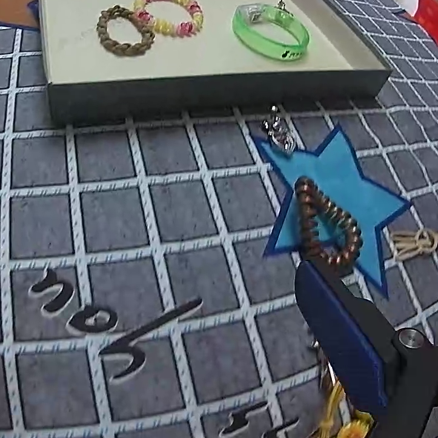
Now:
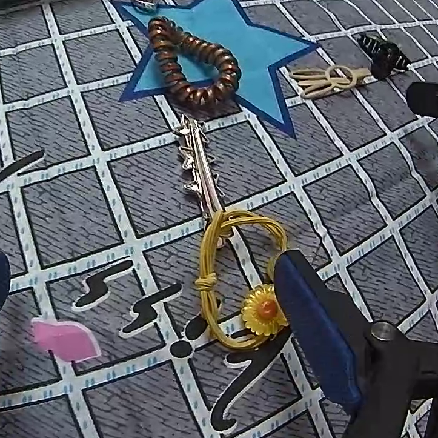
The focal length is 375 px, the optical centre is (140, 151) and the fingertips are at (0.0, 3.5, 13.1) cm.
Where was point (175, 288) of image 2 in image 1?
[294, 421]
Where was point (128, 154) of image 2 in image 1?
[270, 310]
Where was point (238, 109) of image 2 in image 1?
[351, 271]
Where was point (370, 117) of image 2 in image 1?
out of view
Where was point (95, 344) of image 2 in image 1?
out of view
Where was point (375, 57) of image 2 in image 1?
out of view
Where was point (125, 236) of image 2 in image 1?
[263, 381]
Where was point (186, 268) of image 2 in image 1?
[303, 406]
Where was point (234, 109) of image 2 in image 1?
[348, 271]
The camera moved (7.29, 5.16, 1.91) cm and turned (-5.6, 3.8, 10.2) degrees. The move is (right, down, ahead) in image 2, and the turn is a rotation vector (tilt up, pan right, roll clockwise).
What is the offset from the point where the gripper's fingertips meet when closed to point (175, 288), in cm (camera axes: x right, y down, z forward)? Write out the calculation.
In image 1: (294, 421)
Lens distortion: too large to triangulate
Depth ≈ 13.3 cm
Right of the camera ≈ 1.3 cm
Down from the camera ≈ 5.1 cm
Offset = (right, down, depth) - fingertips = (1.3, 5.1, 13.3) - (0.0, 3.5, 13.1) = (1.3, 1.6, 0.2) cm
Would the fingertips close on that exact spot? maybe
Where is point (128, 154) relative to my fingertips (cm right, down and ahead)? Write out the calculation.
In image 1: (270, 310)
Lens distortion: too large to triangulate
Depth ≈ 16.6 cm
Right of the camera = (x - centre x) × depth / focal length = (128 - 140) × 16.6 / 375 = -0.5 cm
Down from the camera = (y - centre y) × depth / focal length = (154 - 151) × 16.6 / 375 = 0.1 cm
Offset = (right, down, depth) - fingertips = (-0.5, 0.1, 16.6) - (0.0, 3.5, 13.1) = (-0.5, -3.4, 3.5) cm
Would the fingertips close on that exact spot? no
